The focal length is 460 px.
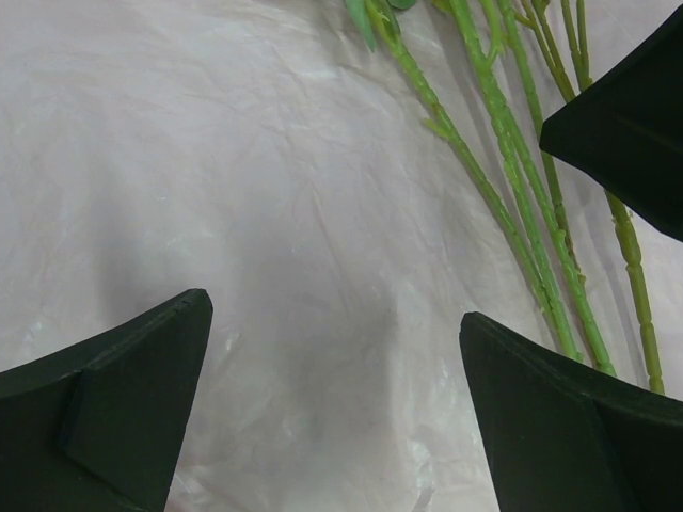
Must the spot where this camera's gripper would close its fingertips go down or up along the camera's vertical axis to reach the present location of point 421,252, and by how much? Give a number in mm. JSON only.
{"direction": "up", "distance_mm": 22}

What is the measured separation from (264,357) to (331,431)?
0.125 feet

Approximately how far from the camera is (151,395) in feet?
0.356

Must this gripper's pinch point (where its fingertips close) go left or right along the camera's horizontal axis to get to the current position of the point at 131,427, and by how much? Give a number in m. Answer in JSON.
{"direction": "left", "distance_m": 0.041}

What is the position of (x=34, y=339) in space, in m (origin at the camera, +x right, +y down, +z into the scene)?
(-0.109, 0.030, 0.159)

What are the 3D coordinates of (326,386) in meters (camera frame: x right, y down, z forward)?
(-0.006, 0.050, 0.177)

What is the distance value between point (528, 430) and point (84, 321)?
14.9 centimetres

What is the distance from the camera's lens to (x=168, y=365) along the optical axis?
11.9 cm

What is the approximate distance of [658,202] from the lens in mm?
146

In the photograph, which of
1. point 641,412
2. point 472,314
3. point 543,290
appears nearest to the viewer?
point 641,412

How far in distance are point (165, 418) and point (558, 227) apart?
0.189m

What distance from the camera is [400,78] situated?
8.44 inches

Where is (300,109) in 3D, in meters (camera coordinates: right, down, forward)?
(-0.018, -0.064, 0.200)

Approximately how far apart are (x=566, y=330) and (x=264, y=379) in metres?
0.138

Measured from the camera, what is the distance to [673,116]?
14.1 cm

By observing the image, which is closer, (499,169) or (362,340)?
(362,340)

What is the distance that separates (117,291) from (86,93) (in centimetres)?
8.1

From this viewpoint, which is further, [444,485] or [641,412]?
[444,485]

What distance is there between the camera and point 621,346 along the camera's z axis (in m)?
0.221

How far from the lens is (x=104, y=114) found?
7.04 inches

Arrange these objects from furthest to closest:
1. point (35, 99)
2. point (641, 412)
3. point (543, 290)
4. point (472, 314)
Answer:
point (543, 290), point (35, 99), point (472, 314), point (641, 412)

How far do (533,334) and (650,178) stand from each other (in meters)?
0.086

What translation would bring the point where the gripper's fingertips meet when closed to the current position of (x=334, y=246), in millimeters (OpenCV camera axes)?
(2, -24, 41)

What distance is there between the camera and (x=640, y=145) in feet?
0.498

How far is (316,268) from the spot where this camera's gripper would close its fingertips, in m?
0.040

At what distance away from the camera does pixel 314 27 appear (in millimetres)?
210
